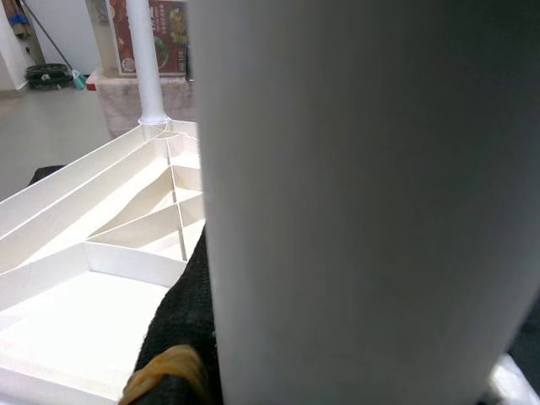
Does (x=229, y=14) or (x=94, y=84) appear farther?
(x=94, y=84)

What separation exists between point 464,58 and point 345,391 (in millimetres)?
58

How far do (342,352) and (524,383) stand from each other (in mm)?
35

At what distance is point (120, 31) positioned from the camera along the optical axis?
2.819ft

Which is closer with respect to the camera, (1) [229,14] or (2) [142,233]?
(1) [229,14]

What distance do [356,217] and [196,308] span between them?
4.1cm

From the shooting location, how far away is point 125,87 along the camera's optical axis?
0.894 m

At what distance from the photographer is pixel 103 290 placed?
27.6cm

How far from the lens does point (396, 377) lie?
0.061 m

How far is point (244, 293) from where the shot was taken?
0.199 feet

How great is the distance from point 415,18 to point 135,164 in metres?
0.457

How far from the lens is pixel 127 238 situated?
31.6cm

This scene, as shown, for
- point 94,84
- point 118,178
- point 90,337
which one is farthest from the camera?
point 94,84

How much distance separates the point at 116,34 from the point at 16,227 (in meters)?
0.711

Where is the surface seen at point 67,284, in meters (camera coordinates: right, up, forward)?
(-0.166, -0.070, 0.279)

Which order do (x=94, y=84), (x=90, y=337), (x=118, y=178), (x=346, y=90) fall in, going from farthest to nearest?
1. (x=94, y=84)
2. (x=118, y=178)
3. (x=90, y=337)
4. (x=346, y=90)

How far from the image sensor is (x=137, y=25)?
1.596ft

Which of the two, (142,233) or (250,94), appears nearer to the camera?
(250,94)

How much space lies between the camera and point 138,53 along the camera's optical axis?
50.4 centimetres

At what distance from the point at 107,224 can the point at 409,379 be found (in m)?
0.319

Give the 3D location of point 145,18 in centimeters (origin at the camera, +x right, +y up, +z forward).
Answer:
(-17.9, 25.4, 48.7)

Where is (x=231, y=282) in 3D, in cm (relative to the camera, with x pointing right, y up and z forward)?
(-0.7, -1.5, 6.2)

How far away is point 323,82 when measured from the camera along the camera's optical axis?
0.155 ft
